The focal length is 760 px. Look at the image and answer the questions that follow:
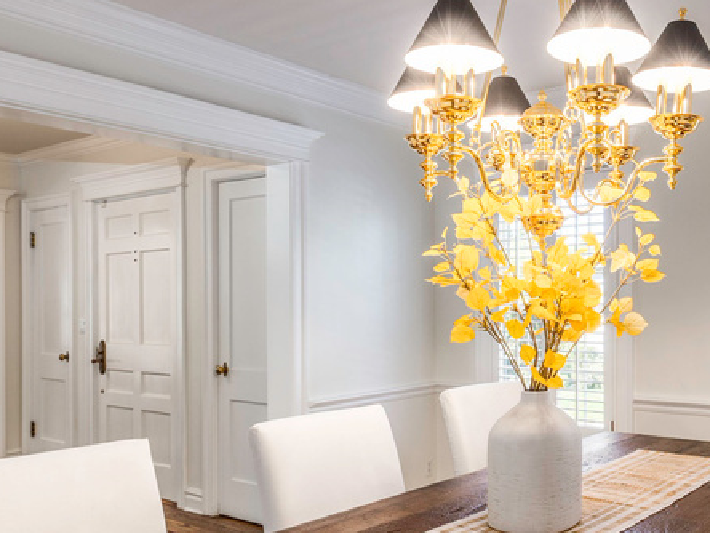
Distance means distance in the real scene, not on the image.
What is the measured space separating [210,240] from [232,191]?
13.0 inches

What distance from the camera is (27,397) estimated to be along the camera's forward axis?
615 centimetres

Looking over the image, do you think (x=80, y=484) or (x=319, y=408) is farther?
(x=319, y=408)

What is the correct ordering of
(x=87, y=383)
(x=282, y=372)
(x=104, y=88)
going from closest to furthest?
(x=104, y=88), (x=282, y=372), (x=87, y=383)

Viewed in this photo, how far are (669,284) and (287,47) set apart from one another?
215cm

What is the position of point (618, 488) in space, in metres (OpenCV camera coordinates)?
(0.72, 0.61, 1.93)

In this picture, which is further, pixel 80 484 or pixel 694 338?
pixel 694 338

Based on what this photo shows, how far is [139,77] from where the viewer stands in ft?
11.3

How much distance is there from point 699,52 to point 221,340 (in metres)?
3.58

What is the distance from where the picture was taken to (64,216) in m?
5.88

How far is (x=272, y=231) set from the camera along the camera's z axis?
4.09 meters

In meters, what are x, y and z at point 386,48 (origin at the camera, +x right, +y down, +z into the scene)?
(0.17, -0.99, 3.60)

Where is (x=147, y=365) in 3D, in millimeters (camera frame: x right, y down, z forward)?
(-1265, 653, 5157)

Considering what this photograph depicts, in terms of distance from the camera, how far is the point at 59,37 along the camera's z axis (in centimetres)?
321

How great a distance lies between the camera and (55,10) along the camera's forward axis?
3.17 meters

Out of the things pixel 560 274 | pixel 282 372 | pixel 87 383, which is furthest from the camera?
pixel 87 383

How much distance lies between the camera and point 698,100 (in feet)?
11.5

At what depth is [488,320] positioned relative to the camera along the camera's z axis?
1.65 metres

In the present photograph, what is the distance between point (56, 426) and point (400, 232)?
3.06 meters

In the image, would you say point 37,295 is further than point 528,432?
Yes

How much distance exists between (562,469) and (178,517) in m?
3.63

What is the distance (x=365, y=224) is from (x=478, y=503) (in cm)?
263

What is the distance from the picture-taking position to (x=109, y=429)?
546cm
